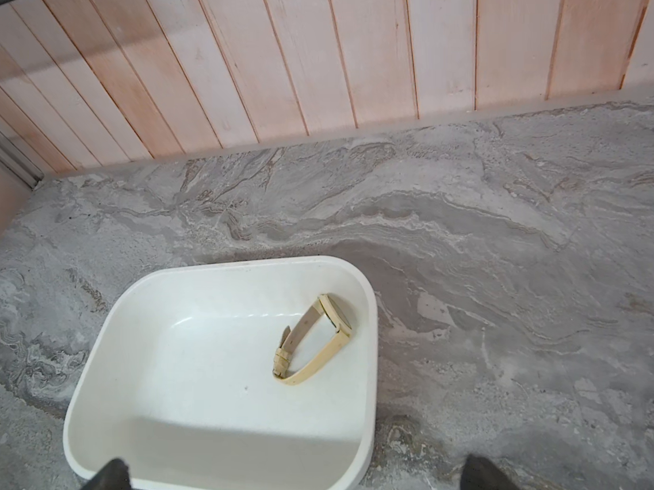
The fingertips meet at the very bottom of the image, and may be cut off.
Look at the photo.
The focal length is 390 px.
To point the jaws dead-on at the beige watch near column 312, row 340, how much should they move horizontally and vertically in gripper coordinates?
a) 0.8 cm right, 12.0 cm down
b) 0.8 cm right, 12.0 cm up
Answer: a
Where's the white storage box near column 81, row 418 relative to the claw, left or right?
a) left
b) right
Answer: a
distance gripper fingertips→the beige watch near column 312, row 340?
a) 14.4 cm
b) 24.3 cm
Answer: b
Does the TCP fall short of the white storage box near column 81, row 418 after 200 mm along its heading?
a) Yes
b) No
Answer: b
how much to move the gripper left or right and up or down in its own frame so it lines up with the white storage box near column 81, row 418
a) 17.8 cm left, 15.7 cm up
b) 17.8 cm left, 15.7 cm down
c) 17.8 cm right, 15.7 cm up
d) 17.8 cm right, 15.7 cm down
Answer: b
